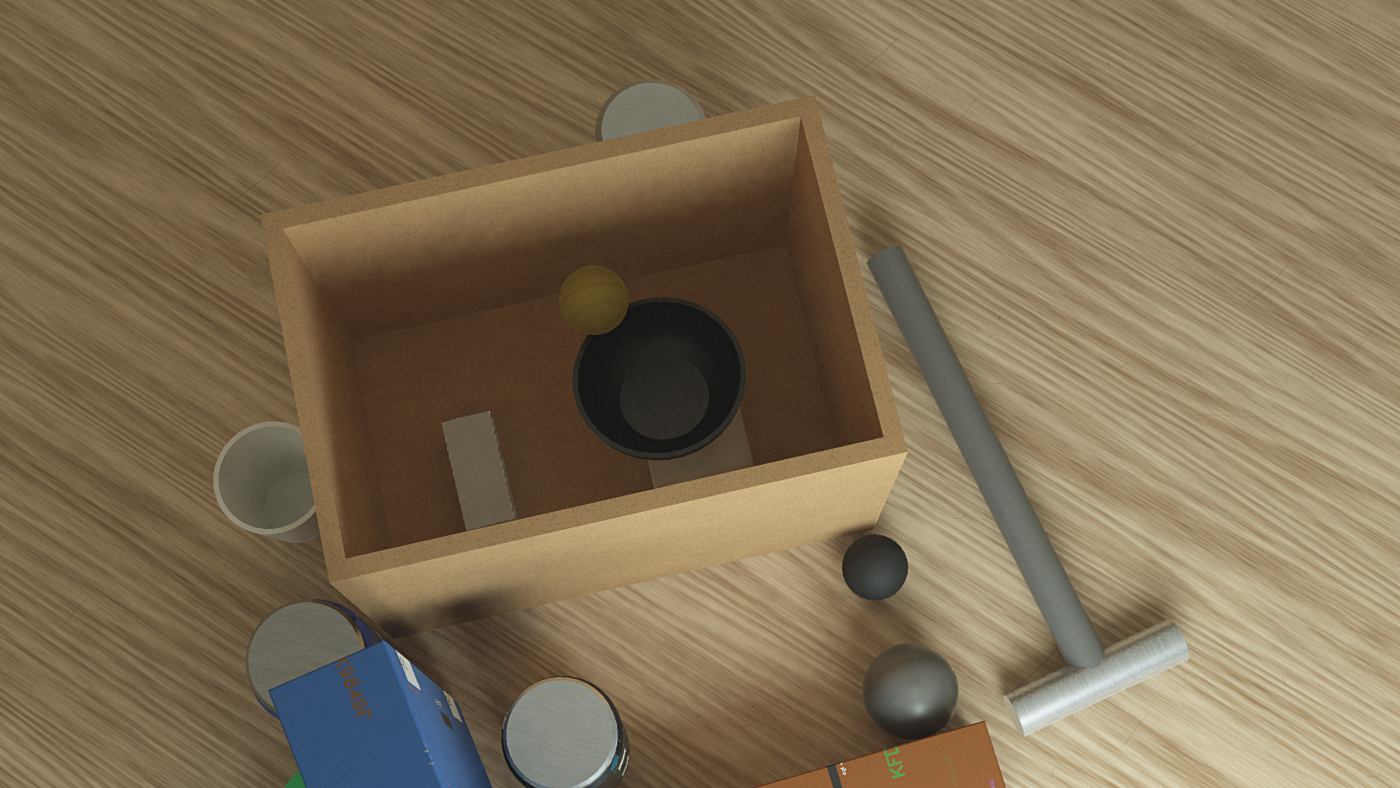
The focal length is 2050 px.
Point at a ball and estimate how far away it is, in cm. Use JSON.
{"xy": [910, 691], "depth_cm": 118.0}
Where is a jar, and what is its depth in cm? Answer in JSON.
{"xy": [565, 736], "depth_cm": 109.8}
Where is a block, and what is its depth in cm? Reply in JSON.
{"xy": [479, 471], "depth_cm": 123.1}
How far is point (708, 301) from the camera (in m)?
1.29
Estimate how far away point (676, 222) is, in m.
1.21
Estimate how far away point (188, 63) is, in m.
1.34
